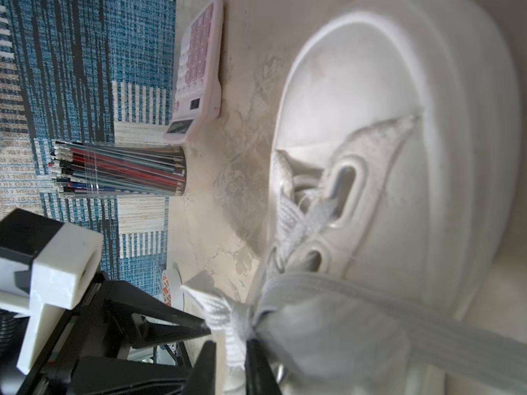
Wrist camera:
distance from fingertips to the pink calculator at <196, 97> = 26 centimeters
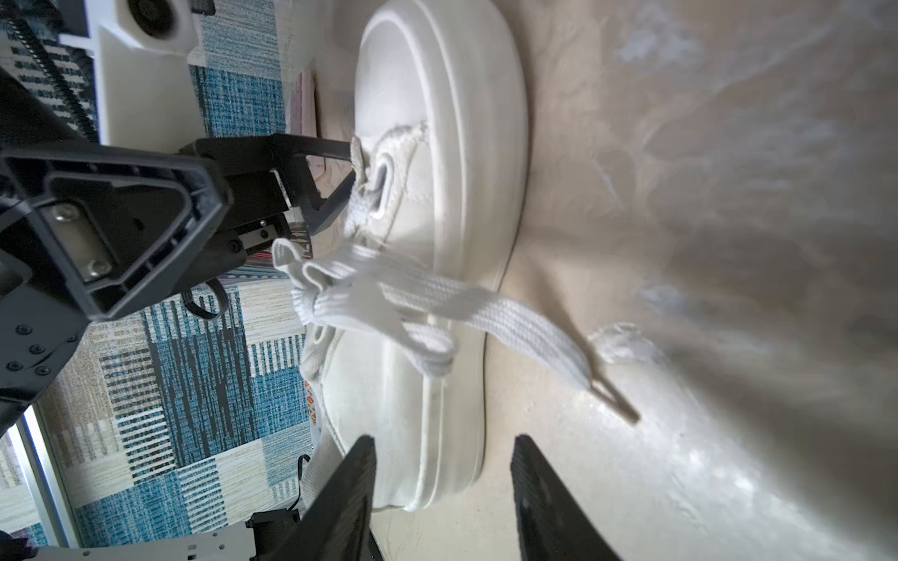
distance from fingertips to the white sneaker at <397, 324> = 5 centimeters
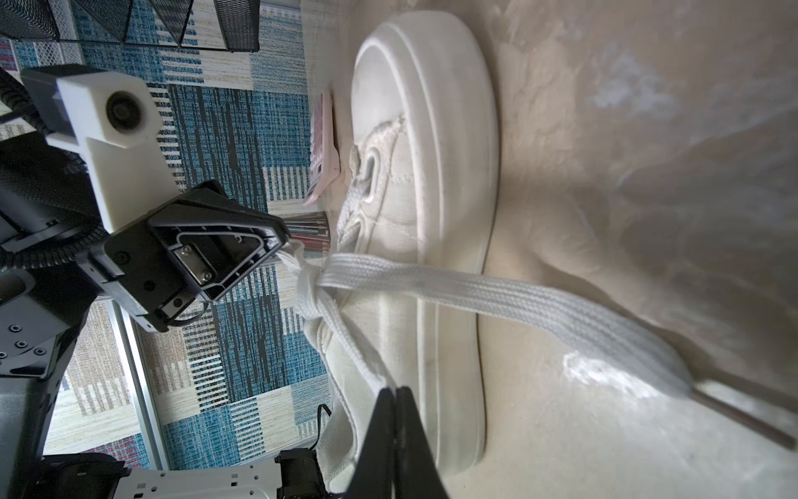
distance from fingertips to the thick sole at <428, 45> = 14 centimeters
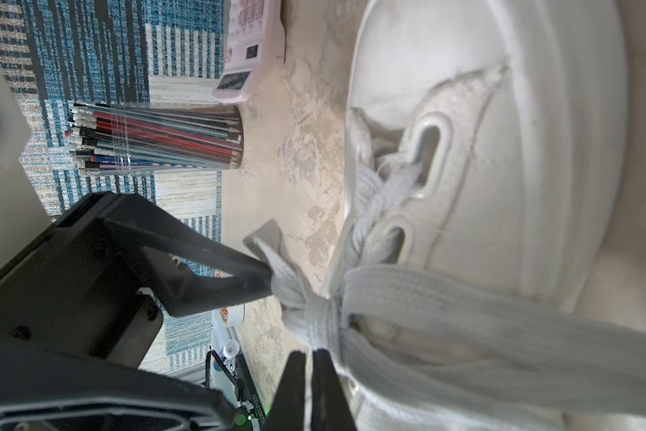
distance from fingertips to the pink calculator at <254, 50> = 26 centimeters
